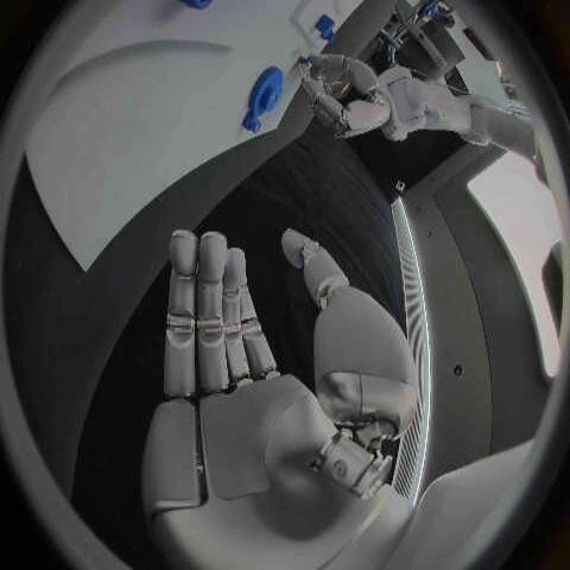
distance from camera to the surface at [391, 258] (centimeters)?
148.8
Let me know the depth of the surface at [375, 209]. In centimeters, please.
176.0
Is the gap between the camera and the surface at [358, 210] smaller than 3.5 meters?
Yes.
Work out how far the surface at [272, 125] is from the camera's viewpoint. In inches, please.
11.2
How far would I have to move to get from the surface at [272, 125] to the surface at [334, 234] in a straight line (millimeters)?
946
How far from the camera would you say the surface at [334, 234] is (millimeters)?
1134
